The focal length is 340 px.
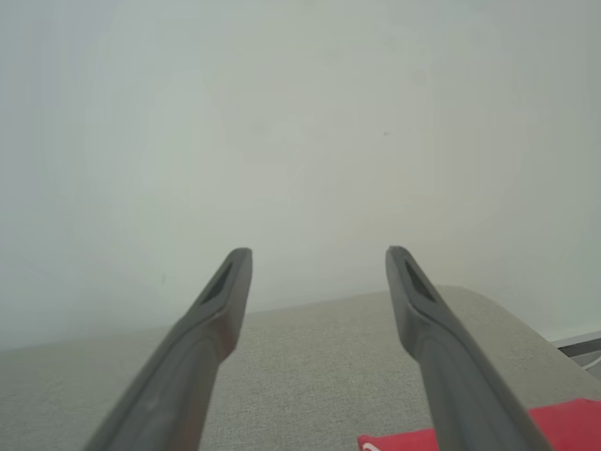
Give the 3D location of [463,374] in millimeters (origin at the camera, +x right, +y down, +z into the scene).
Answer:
(33, 30, 65)

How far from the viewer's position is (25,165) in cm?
46.9

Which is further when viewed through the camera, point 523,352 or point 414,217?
point 414,217

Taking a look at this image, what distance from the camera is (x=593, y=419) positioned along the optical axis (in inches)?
7.44

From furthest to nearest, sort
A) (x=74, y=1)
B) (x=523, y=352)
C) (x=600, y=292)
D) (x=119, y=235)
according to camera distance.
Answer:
(x=600, y=292) > (x=119, y=235) > (x=74, y=1) > (x=523, y=352)

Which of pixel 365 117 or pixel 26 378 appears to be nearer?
pixel 26 378

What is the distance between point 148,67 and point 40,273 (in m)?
0.337

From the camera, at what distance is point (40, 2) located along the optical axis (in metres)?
0.411

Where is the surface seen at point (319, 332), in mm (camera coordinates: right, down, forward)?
(20, 114, 364)

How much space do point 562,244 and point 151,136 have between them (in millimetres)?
714

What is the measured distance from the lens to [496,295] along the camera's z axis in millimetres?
606

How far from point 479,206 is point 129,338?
53.6cm

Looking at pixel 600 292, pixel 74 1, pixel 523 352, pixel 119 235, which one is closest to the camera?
pixel 523 352

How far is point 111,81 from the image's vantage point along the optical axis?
446mm

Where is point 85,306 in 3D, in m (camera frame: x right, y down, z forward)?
(-0.327, 0.124, 0.541)

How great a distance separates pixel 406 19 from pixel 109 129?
426mm

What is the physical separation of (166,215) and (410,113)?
15.24 inches

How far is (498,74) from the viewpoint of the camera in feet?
1.565

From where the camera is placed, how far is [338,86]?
1.534 feet

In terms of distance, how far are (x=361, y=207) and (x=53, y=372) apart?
418 mm

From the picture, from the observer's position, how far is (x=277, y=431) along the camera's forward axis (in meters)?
0.251

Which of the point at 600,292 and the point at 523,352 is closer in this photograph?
the point at 523,352

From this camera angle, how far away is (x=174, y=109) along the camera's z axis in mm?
463
